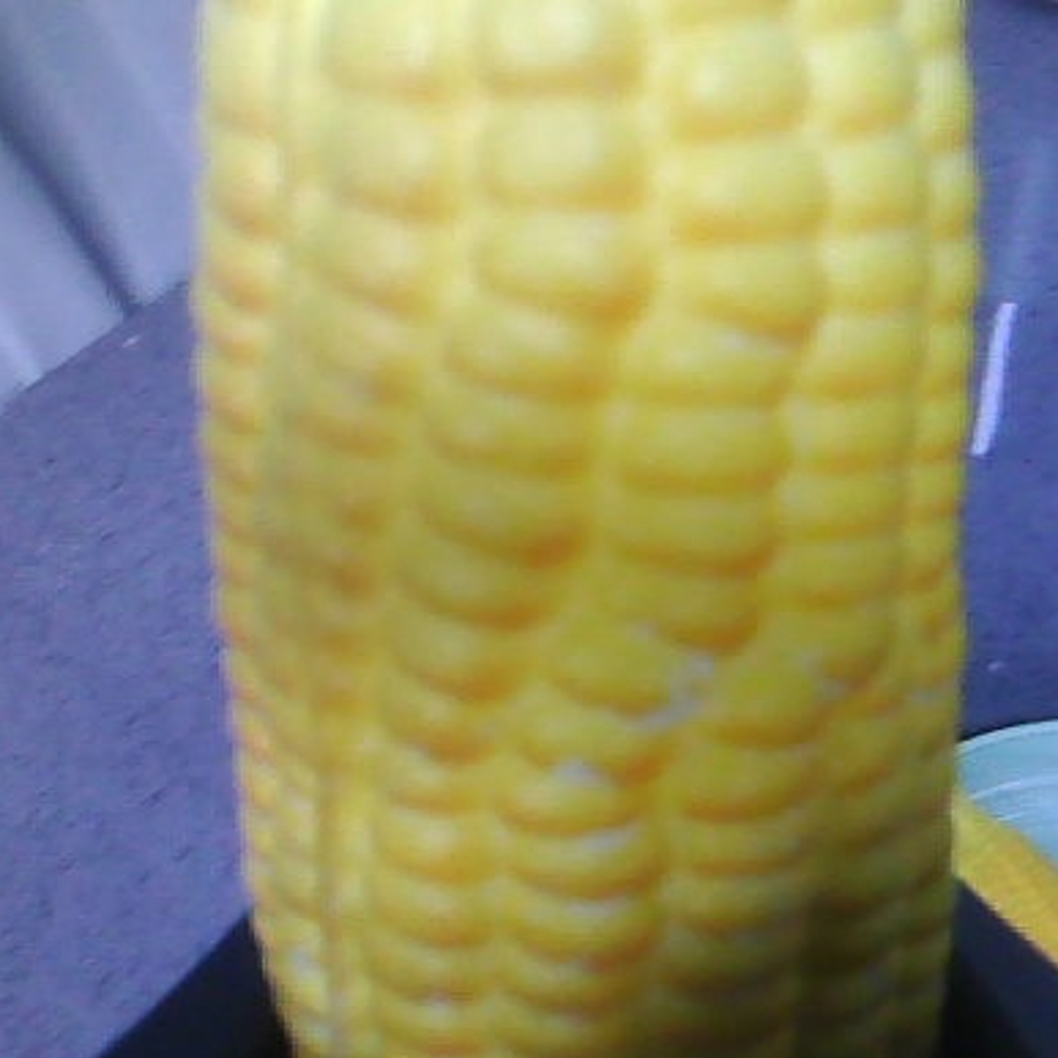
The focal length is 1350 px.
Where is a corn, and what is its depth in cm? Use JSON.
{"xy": [586, 293], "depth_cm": 6.8}
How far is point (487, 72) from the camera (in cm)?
6.5
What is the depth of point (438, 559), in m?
0.073
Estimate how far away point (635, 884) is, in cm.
7.9
